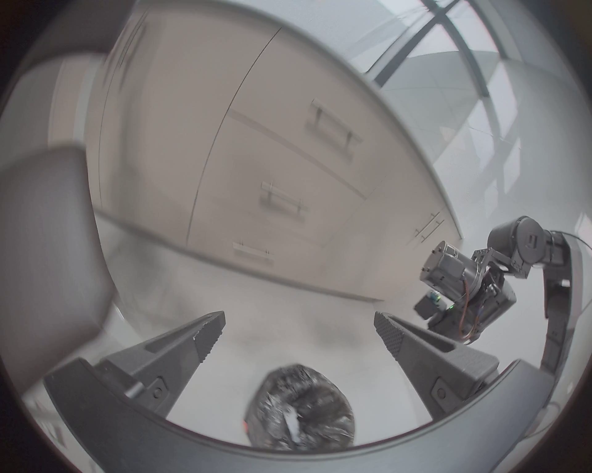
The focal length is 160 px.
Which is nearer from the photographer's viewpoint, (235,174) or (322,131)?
(322,131)

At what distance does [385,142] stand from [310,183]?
0.24 meters

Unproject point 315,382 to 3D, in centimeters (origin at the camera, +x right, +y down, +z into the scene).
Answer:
(4.6, 33.3, 28.7)

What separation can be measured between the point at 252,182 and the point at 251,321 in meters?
0.51

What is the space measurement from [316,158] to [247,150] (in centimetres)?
17.8

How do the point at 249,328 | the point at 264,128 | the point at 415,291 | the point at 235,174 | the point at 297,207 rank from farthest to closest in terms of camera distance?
the point at 415,291, the point at 249,328, the point at 297,207, the point at 235,174, the point at 264,128

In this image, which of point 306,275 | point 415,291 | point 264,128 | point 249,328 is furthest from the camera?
point 415,291

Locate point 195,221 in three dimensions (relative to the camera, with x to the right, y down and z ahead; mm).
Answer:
(-325, -50, 470)

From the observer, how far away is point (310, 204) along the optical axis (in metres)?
0.48

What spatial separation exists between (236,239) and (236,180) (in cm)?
21.1

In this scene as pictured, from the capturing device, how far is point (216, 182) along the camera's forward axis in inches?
15.71

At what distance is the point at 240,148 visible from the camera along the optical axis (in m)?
0.35

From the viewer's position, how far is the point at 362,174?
0.43 m

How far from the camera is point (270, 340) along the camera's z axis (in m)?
0.55

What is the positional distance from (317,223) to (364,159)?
0.24 metres

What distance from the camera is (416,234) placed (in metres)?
0.62

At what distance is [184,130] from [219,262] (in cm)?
54.5

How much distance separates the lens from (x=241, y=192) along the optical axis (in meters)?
0.43

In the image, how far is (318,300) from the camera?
861 millimetres

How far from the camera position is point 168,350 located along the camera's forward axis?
0.145 ft

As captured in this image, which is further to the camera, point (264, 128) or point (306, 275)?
point (306, 275)

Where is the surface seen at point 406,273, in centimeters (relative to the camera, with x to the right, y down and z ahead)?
(66.4, 21.7, 83.1)
